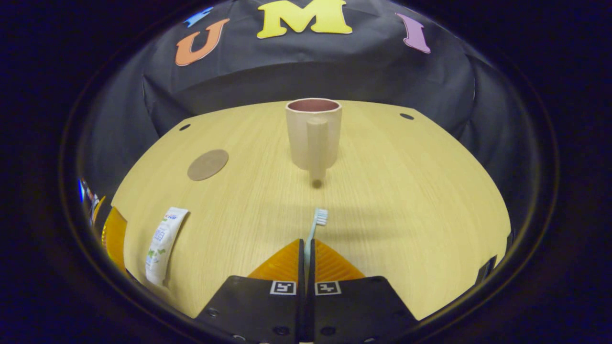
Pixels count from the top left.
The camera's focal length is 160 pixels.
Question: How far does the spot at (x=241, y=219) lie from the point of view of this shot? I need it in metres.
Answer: 0.159m.

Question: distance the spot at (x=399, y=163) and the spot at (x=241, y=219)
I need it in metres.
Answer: 0.250m.

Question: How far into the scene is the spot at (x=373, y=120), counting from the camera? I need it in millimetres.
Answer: 344mm.

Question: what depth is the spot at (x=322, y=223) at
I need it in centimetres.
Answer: 15.3cm.

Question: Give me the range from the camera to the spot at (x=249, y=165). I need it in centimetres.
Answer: 22.9cm.

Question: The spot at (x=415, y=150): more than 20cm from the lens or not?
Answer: Yes.

